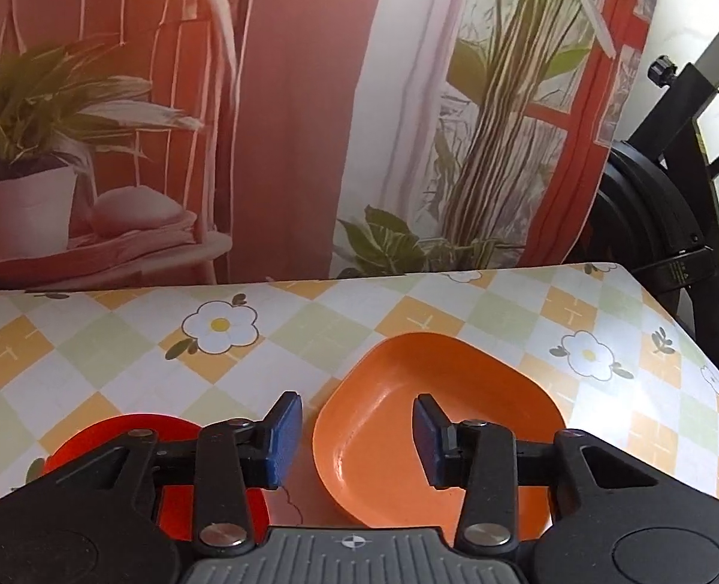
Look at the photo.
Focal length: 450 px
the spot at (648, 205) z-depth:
598 mm
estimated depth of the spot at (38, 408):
236 mm
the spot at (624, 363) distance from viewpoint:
362 mm
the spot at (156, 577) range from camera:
47 mm
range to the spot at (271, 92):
358 mm
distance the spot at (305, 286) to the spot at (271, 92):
173 mm
